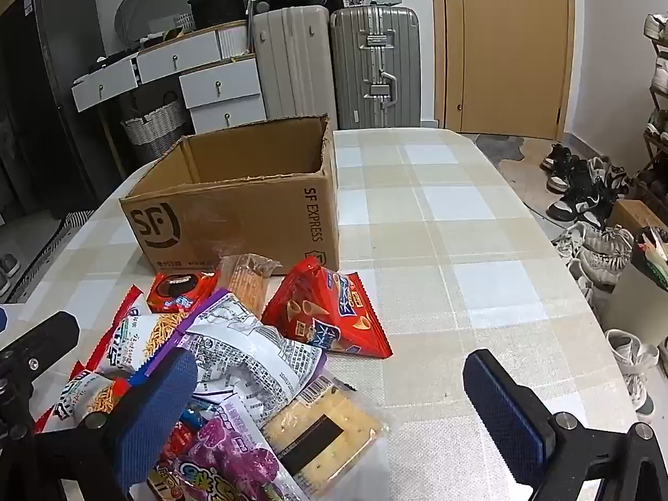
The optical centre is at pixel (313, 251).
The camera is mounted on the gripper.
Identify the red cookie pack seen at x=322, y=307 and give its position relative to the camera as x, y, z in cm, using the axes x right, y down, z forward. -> (-0.6, 3.2, 23.2)
